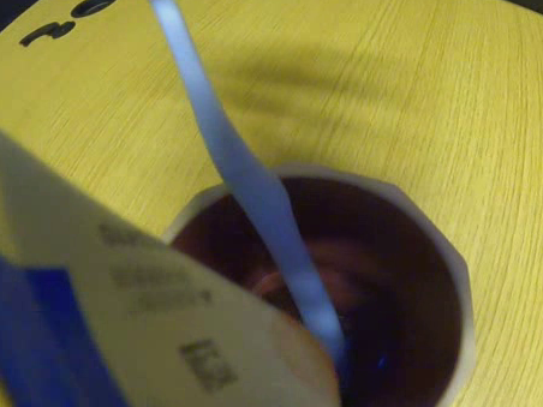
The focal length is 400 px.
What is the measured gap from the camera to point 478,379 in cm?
15.2

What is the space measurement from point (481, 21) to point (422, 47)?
0.091 m

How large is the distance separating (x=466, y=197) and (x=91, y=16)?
15.23 inches

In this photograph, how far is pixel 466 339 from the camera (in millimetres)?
69

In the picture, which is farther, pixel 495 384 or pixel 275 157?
pixel 275 157

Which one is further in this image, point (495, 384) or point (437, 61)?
point (437, 61)

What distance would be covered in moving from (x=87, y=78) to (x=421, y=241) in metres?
0.291

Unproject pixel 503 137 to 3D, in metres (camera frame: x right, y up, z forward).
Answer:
(0.147, 0.054, 0.215)

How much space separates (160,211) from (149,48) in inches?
6.61

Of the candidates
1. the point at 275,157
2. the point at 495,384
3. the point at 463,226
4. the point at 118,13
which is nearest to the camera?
the point at 495,384

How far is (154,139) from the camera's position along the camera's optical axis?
234 mm

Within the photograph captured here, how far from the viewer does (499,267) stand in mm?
178

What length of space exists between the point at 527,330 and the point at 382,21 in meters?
0.273

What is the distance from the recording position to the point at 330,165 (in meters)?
0.215

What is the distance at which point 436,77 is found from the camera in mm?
241

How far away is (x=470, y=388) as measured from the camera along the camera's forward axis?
15.1 centimetres

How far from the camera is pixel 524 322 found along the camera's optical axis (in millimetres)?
162

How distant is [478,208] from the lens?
19.4cm

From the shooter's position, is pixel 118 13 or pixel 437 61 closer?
pixel 437 61

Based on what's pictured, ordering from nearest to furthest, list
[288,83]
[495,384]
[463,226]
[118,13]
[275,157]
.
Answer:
[495,384] → [463,226] → [275,157] → [288,83] → [118,13]

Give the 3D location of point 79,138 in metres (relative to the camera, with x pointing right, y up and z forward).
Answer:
(-0.133, 0.055, 0.243)

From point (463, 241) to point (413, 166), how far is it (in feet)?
0.184

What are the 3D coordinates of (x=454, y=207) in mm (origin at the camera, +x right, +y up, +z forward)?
(100, 0, 196)
